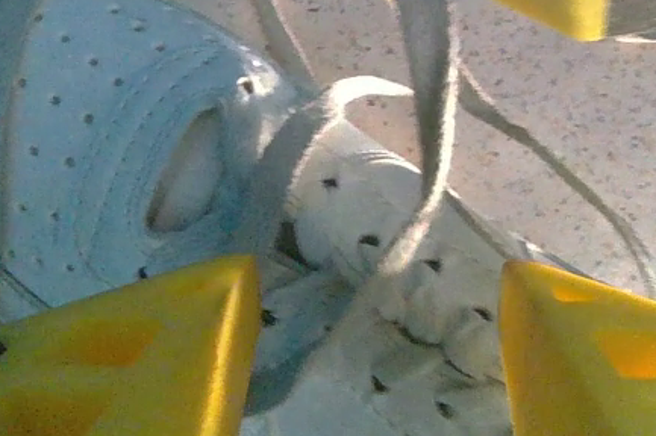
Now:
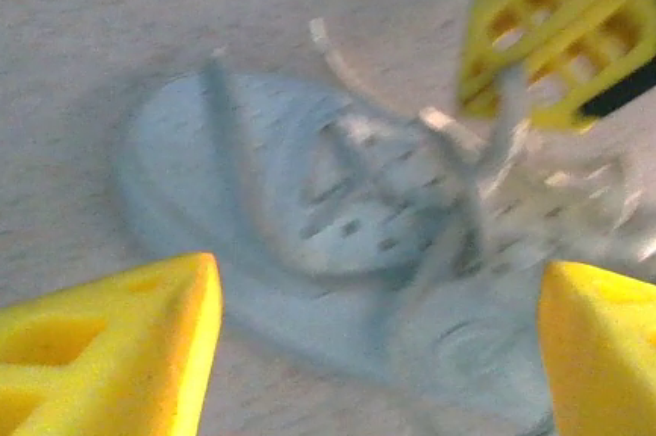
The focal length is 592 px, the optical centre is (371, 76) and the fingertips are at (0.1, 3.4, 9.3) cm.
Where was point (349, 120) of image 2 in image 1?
[249, 111]
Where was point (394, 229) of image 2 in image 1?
[285, 299]
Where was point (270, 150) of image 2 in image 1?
[99, 128]
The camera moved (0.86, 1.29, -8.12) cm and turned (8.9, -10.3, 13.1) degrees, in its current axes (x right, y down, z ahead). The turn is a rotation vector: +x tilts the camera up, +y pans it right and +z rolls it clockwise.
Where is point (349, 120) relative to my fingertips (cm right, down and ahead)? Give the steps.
In image 1: (249, 111)
Lens distortion: small
With the camera's turn undone = (249, 111) rotated by (-8.9, 10.3, -13.1) degrees = (376, 218)
Parallax in y = 218 − 120 = 98 px
Pixels from centre = 218 − 76 = 142 px
Depth = (focal length × move down − pixels from centre × move ahead) ÷ parallax = (592 × 1.29 − 142 × (-8.12)) ÷ 98 = (763.68 − (-1153.04)) ÷ 98 = 1916.72 ÷ 98 = 19.6 cm
Right of the camera = (x − centre x) × depth ÷ focal length = (349 − 371) × 19.6 ÷ 592 = -0.7 cm
Down from the camera = (y − centre y) × depth ÷ focal length = (120 − 76) × 19.6 ÷ 592 = 1.5 cm
From the fingertips = (right, down, depth) − fingertips = (-0.7, 1.5, 19.6) − (0.1, 3.4, 9.3) = (-0.8, -1.9, 10.3) cm
Would closing now pinch that exact spot? no
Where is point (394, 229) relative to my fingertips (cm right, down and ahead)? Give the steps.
In image 1: (285, 299)
Lens distortion: small
With the camera's turn undone = (285, 299) rotated by (-8.9, 10.3, -13.1) degrees = (456, 413)
Parallax in y = 413 − 229 = 184 px
Pixels from centre = 413 − 76 = 337 px
Depth = (focal length × move down − pixels from centre × move ahead) ÷ parallax = (592 × 1.29 − 337 × (-8.12)) ÷ 184 = (763.68 − (-2736.44)) ÷ 184 = 3500.12 ÷ 184 = 19.0 cm
Right of the camera = (x − centre x) × depth ÷ focal length = (394 − 371) × 19.0 ÷ 592 = 0.7 cm
Down from the camera = (y − centre y) × depth ÷ focal length = (229 − 76) × 19.0 ÷ 592 = 4.9 cm
From the fingertips = (right, down, depth) − fingertips = (0.7, 4.9, 19.0) − (0.1, 3.4, 9.3) = (0.6, 1.5, 9.7) cm
Would closing now pinch that exact spot? no
